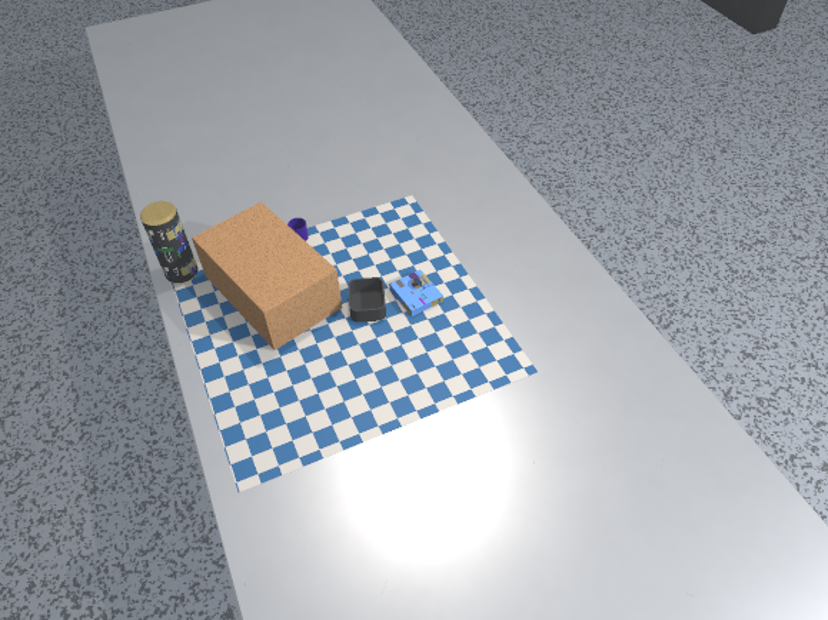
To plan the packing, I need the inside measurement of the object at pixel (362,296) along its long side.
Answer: 2.4 inches
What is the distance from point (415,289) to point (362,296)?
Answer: 3.3 inches
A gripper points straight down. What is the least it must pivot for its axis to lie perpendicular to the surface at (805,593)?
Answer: 0 degrees
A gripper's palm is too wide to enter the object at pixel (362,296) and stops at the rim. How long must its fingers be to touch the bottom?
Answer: 1.0 inches
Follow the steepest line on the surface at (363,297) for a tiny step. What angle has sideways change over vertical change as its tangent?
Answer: 89 degrees
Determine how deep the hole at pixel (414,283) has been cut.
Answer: 0.5 inches
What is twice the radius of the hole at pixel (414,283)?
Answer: 0.9 inches
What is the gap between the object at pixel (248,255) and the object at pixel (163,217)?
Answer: 0.6 inches
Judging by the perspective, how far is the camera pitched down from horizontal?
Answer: 49 degrees
